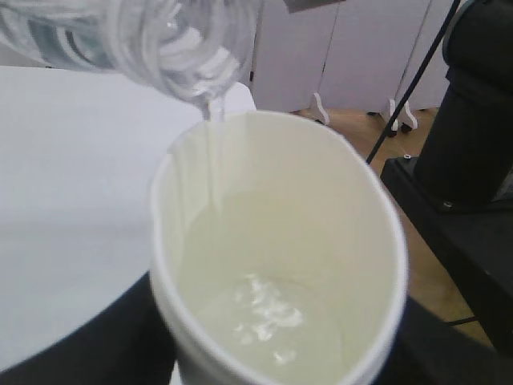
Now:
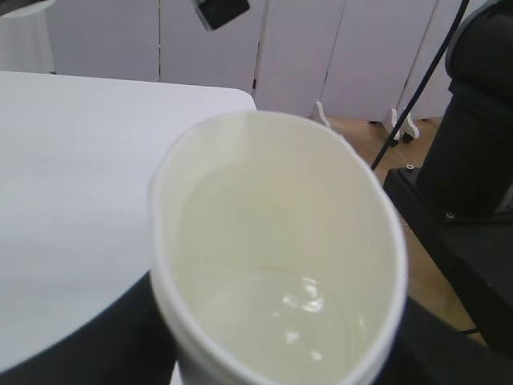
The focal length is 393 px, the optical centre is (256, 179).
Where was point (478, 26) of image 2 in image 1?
[475, 13]
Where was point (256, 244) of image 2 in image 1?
[250, 235]
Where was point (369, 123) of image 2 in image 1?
[367, 114]
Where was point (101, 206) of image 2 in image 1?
[96, 200]
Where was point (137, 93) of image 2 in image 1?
[132, 86]
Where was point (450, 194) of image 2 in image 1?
[448, 183]
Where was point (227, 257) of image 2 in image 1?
[220, 250]
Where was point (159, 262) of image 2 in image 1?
moved
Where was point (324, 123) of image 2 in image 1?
[322, 117]
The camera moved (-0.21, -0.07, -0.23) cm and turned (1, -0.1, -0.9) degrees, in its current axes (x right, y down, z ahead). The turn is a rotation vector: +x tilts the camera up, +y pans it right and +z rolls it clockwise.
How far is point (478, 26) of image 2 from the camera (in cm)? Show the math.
Match in image 1: (475, 13)
Lens distortion: small
Without the rotation = (475, 13) rotated by (-1, 0.1, 0.9) degrees = (477, 24)
Shift in y = 24 - 26 = -2 px, too small to triangulate
Estimated depth: about 30.8 cm
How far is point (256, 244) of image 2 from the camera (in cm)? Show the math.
Match in image 1: (250, 235)
Lens distortion: small
Without the rotation = (250, 235) rotated by (-1, 0.1, 0.9) degrees = (250, 242)
Shift in x = 250 - 256 = -6 px, too small to triangulate
Estimated depth: about 13.2 cm
